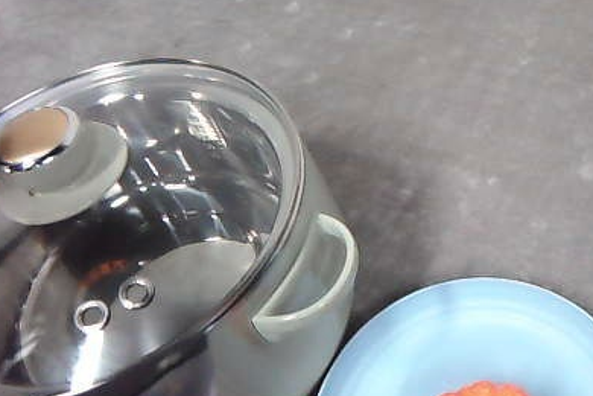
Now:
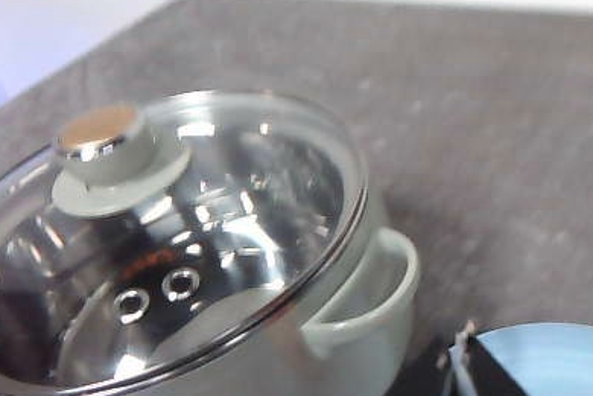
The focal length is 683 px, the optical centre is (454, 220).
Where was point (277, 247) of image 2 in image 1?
[220, 208]
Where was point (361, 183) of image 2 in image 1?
[298, 170]
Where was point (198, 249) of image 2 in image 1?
[138, 212]
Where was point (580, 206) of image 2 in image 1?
[509, 147]
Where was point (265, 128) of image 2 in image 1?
[195, 95]
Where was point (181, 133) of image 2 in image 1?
[109, 102]
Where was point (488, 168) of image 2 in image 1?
[422, 105]
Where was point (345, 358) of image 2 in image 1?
[294, 336]
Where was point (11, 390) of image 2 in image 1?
out of view
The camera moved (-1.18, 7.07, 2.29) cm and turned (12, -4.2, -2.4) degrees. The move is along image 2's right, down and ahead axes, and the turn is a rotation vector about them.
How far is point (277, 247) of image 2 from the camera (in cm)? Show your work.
Match in image 1: (220, 208)
Lens distortion: small
Corrected for the turn = (220, 208) rotated by (-12, 4.2, 2.4) degrees = (269, 343)
Parallax in y = 343 - 247 = 96 px
Pixels from centre = 343 - 220 = 123 px
Depth = (focal length * move down - pixels from centre * move ahead) / parallax = (683 * 7.07 - 123 * 2.29) / 96 = (4828.81 - 281.67) / 96 = 4547.14 / 96 = 47.4 cm
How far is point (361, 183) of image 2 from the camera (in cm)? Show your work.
Match in image 1: (298, 170)
Lens distortion: small
Corrected for the turn = (298, 170) rotated by (-12, 4.2, 2.4) degrees = (349, 308)
Parallax in y = 308 - 183 = 125 px
Pixels from centre = 308 - 220 = 88 px
Depth = (focal length * move down - pixels from centre * move ahead) / parallax = (683 * 7.07 - 88 * 2.29) / 125 = (4828.81 - 201.52) / 125 = 4627.29 / 125 = 37.0 cm
